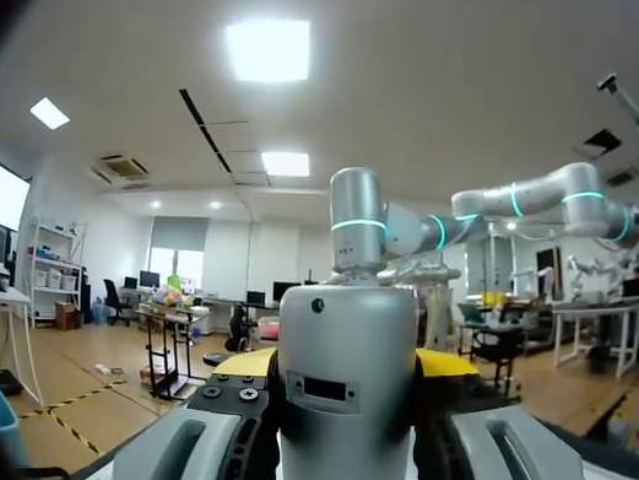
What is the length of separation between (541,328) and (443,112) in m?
3.898

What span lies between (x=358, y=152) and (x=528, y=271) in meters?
3.999

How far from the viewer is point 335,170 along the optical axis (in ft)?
11.238

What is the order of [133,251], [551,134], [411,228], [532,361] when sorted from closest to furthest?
[411,228]
[551,134]
[532,361]
[133,251]

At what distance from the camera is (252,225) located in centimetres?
515.0

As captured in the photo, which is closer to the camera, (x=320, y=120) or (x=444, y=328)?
(x=444, y=328)

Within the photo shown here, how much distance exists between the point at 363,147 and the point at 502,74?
5.779ft

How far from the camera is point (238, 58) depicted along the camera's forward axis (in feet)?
4.967

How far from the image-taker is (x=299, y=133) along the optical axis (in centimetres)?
263.5

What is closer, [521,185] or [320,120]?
[521,185]

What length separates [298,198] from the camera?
4.257 metres

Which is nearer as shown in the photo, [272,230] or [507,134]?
[507,134]

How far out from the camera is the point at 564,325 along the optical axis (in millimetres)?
2739

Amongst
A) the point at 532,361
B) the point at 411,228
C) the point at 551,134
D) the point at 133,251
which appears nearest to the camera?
the point at 411,228

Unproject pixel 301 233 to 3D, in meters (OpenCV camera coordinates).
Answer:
(-0.369, -0.121, 5.195)

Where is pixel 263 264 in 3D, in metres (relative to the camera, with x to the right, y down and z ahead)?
(-1.114, 0.479, 5.021)

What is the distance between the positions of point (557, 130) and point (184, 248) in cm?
641.2

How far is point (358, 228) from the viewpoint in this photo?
42.9 cm

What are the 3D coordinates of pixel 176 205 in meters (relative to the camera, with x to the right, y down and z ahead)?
(-2.840, -0.662, 4.525)

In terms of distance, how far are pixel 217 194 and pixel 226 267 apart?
1.537 meters

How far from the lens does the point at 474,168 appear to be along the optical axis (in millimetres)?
2938

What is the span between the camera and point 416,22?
1181 millimetres

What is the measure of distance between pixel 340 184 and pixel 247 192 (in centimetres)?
383.9
